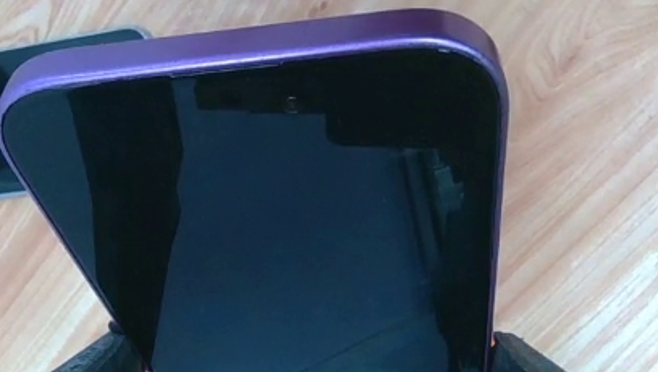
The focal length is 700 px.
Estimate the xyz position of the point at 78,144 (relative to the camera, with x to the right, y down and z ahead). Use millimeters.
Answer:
(-35, -6, 98)

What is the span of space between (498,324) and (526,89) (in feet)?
0.32

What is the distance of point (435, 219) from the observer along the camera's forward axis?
4.19 inches

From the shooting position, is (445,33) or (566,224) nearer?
(445,33)

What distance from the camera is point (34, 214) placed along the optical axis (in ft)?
1.15

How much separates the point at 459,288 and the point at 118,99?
0.205ft

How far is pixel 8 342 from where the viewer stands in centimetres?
34.9

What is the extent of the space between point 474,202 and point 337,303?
0.106 feet

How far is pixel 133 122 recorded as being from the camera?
0.10 m

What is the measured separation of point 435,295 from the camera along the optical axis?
119mm

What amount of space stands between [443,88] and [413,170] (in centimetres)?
1.4

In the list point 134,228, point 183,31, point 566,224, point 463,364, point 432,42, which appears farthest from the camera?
point 183,31

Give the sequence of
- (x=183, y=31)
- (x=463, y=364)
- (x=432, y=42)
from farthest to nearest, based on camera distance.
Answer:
(x=183, y=31) > (x=463, y=364) > (x=432, y=42)

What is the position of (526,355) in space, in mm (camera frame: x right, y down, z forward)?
(36, 31, 125)

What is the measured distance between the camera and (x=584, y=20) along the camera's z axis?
291mm

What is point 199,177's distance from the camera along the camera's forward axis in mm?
102

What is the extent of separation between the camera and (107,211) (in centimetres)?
10.8

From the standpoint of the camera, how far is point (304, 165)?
0.10 m

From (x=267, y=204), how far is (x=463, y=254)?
3.2cm

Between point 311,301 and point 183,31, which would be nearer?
point 311,301

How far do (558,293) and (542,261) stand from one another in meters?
0.01

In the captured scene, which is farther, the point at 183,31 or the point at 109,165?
the point at 183,31

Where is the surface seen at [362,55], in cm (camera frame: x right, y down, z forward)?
(0.4, -1.6, 8.7)
